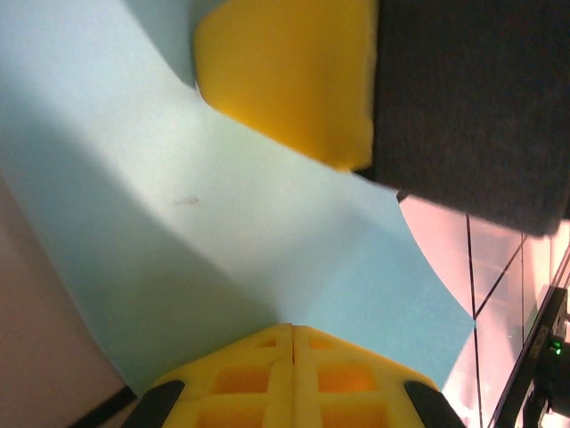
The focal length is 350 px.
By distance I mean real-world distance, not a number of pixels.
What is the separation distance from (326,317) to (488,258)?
0.502 ft

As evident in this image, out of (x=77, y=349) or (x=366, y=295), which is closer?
(x=77, y=349)

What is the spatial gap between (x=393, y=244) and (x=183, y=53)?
98 millimetres

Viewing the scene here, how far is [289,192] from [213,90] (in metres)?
0.035

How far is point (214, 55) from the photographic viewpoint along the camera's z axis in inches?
2.51

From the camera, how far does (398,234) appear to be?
5.32 inches

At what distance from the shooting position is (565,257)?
41.4cm

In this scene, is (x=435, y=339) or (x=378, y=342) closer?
(x=378, y=342)

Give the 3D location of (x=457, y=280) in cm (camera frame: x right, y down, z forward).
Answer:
(9.0, 3.3, 18.1)

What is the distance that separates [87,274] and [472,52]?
69mm

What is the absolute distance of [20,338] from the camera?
5.6 cm

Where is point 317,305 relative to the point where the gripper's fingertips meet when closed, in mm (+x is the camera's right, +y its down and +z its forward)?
(9, -7, 12)

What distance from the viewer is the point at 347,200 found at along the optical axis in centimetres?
11.1

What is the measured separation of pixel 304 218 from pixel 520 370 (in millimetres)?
297

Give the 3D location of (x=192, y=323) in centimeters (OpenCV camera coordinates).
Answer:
(-2.0, 2.4, 7.7)

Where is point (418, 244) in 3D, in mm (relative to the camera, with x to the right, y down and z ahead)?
(56, 12, 147)

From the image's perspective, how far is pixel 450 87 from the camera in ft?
0.154

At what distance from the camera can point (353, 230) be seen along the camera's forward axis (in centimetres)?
11.5

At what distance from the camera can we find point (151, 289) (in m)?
0.070

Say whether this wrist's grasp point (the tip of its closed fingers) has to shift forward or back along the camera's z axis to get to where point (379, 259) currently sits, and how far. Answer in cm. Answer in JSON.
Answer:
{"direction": "forward", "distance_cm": 3.4}

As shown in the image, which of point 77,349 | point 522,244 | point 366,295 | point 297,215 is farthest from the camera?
point 522,244

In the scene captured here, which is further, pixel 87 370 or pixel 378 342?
pixel 378 342

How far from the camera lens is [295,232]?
0.316 ft

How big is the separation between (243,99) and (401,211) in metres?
0.092

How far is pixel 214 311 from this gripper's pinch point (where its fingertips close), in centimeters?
2.5

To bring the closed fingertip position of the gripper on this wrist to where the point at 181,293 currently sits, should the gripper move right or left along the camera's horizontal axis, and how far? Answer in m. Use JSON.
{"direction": "left", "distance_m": 0.023}

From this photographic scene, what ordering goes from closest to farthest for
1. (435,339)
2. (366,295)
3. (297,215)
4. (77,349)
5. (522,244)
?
(77,349) → (297,215) → (366,295) → (435,339) → (522,244)
